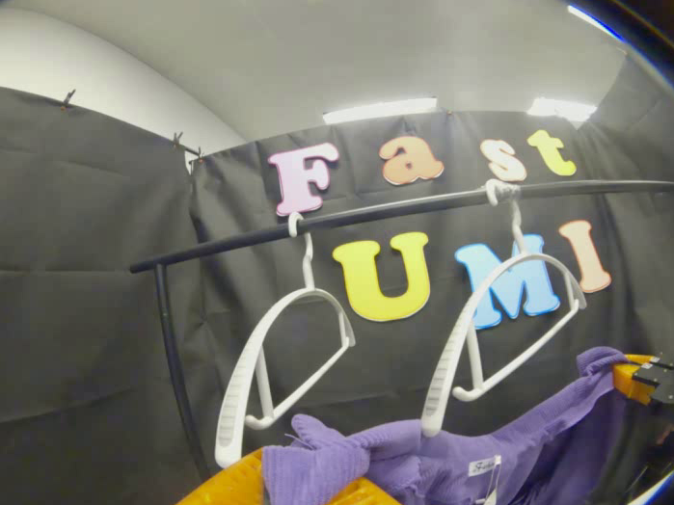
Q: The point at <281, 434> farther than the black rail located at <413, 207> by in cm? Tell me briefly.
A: 46.0 centimetres, approximately.
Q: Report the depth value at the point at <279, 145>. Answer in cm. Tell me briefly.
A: 124.4 centimetres.
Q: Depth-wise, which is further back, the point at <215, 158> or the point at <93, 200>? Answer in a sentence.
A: The point at <215, 158> is the farther one.
